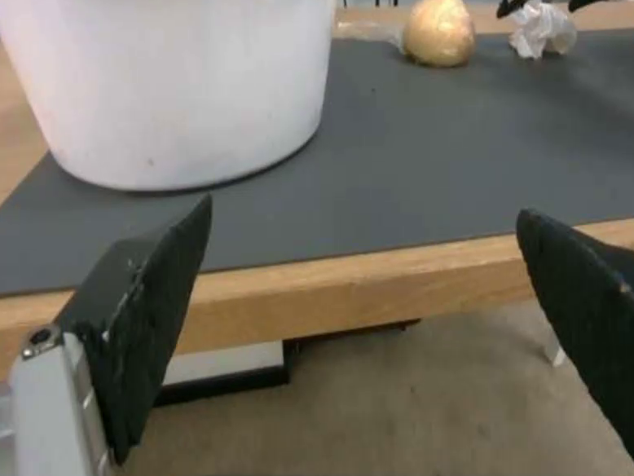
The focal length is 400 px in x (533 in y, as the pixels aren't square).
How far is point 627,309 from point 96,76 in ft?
0.702

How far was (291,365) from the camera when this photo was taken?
120.7 centimetres

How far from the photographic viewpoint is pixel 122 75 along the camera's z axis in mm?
190

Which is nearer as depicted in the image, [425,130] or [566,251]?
[566,251]

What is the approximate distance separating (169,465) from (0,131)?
2.840 feet

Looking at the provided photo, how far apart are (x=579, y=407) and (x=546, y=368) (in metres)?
0.119

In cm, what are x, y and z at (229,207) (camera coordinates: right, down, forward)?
(-4.8, -1.3, 22.2)

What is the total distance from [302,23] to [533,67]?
0.313 metres

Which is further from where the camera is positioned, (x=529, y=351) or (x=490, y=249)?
(x=529, y=351)

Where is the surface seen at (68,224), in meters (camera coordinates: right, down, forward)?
(-0.130, -0.005, 0.212)

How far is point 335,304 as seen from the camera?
0.631 feet

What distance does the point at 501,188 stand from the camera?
0.231m

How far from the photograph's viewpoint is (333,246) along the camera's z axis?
0.653ft

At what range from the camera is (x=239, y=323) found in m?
0.190

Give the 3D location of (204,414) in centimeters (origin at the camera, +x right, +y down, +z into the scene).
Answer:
(-30.7, 36.1, 110.3)

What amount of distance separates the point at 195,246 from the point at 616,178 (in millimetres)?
257

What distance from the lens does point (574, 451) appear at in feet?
3.288

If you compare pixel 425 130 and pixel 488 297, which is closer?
pixel 488 297

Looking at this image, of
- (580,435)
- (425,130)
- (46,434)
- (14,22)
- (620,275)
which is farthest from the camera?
(580,435)

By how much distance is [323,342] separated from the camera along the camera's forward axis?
126.4cm

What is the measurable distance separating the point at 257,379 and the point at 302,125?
3.184 feet

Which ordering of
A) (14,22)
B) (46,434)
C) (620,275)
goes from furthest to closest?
(14,22) > (620,275) > (46,434)

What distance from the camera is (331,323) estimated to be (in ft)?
0.648
